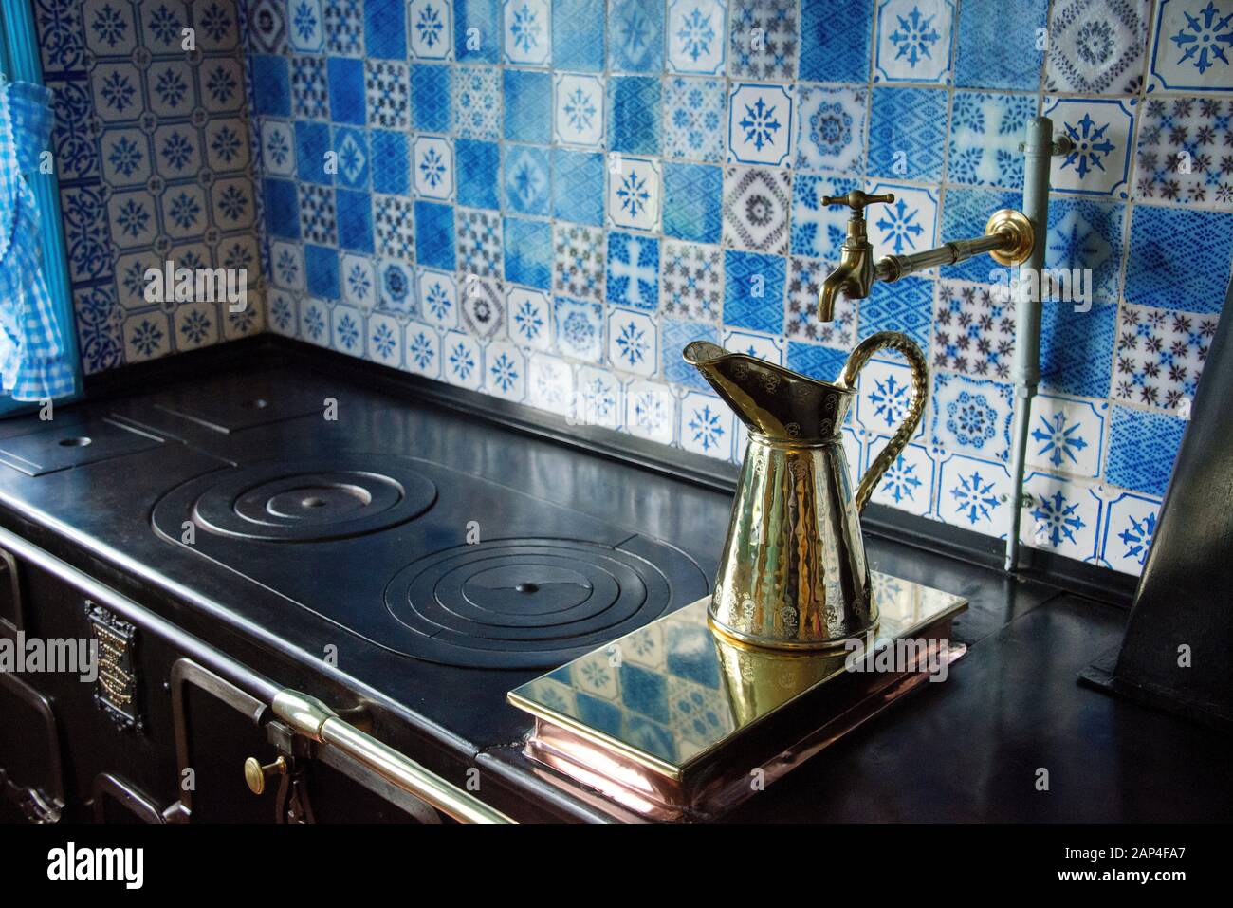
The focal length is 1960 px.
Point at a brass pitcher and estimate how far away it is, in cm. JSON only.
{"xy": [800, 498], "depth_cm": 217.4}
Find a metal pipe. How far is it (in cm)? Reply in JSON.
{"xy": [1027, 313], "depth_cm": 240.2}
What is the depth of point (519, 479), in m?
2.872
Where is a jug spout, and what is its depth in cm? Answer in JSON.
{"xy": [771, 395], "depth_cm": 216.8}
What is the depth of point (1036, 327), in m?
2.400
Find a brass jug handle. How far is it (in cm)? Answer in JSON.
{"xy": [912, 406], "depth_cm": 226.6}
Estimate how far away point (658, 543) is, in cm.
262.1
